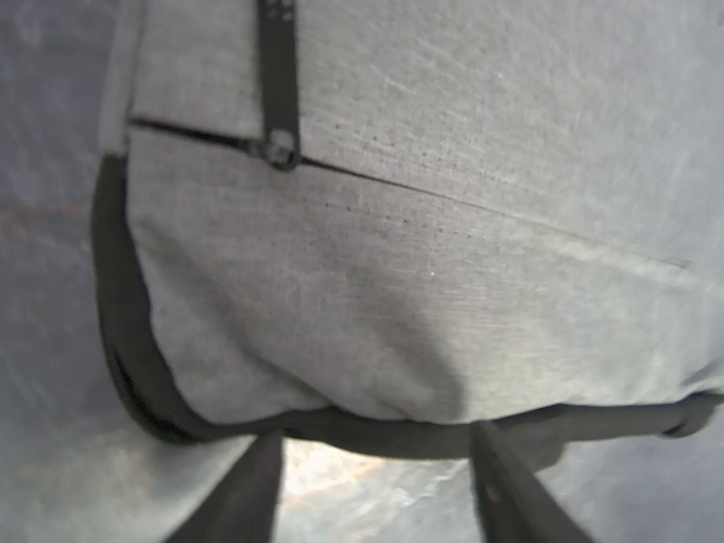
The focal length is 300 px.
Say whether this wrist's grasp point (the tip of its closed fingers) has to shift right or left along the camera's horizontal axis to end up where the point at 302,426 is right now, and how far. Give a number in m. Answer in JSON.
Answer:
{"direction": "left", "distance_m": 0.020}

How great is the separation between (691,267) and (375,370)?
17.2 centimetres

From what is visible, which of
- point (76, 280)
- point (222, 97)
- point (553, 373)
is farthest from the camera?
point (553, 373)

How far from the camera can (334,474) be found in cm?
12.3

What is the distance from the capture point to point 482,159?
8.8cm

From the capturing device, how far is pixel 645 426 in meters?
0.14

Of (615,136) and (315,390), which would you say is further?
(615,136)

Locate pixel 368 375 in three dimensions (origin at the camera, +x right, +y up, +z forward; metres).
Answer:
(0.002, -0.028, 0.087)

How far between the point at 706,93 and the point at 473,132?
0.15m

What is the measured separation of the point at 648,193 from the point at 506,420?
10.9 centimetres

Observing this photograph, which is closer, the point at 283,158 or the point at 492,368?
the point at 283,158

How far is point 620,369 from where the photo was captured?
121 mm

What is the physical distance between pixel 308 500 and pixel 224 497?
0.07 meters

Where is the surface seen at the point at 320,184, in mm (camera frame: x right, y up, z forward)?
(-10, 19, 72)

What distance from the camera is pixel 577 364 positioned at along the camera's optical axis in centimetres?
11.0

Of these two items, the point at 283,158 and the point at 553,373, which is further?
the point at 553,373

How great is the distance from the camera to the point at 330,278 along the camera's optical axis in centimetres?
7.8

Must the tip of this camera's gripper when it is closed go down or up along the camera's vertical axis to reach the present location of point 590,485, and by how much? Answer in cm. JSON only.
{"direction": "down", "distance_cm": 8.7}

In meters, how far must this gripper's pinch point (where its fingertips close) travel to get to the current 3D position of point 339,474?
0.04

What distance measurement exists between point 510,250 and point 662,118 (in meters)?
0.10

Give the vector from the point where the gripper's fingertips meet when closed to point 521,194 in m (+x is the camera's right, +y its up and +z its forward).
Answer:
(0.049, 0.073, 0.001)

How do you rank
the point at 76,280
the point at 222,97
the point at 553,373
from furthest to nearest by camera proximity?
the point at 553,373, the point at 76,280, the point at 222,97

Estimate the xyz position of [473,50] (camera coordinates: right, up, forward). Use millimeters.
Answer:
(31, 57, 83)

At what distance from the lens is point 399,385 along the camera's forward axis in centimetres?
9.0

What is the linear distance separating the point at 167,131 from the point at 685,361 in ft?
0.74

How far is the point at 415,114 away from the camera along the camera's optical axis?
0.08 meters

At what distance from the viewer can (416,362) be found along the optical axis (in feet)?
0.29
